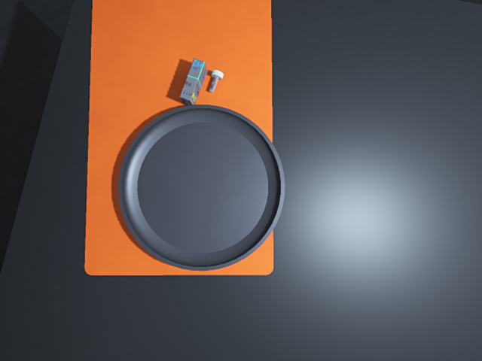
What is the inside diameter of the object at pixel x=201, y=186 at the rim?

about 190 mm

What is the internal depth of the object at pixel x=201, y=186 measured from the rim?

about 13 mm

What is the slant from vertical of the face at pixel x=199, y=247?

about 90 degrees

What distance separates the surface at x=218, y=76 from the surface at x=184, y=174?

about 128 mm

